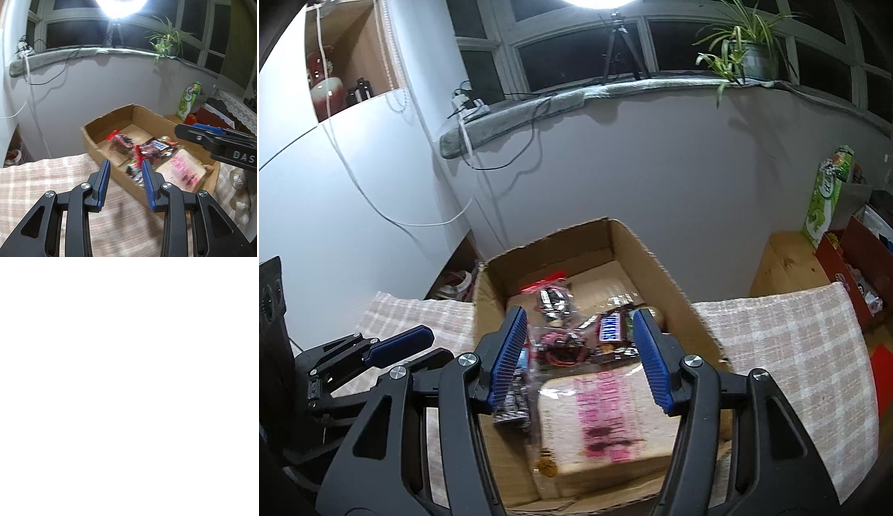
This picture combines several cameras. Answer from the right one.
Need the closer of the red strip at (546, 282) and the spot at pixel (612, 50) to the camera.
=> That's the red strip at (546, 282).
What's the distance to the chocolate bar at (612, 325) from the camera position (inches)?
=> 8.0 inches, roughly.
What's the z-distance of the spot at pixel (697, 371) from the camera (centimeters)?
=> The depth is 6.8 centimeters.
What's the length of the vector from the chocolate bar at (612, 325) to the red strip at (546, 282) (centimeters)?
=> Approximately 9.6 centimeters.
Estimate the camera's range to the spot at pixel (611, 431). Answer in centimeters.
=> The depth is 12.9 centimeters.
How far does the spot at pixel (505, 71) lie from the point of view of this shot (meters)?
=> 0.984 meters from the camera.
